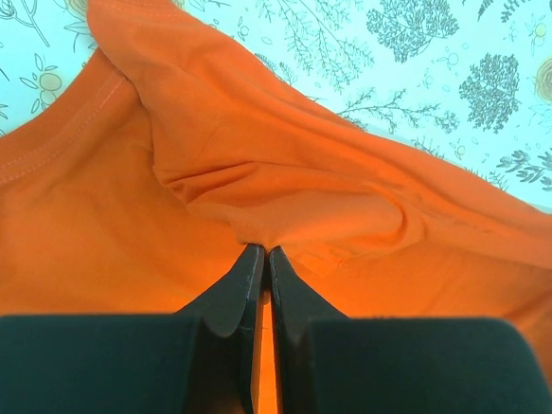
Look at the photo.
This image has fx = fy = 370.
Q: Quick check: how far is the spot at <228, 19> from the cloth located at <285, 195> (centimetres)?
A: approx 12.6cm
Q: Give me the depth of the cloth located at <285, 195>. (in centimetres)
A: It's about 26.6cm away.
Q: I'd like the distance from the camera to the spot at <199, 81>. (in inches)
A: Somewhere near 9.1in.
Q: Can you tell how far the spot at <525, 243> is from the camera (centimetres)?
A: 31.9cm or so.
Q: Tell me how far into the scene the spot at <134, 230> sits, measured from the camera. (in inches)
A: Maybe 10.2in.
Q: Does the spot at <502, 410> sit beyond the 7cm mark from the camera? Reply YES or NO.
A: NO.
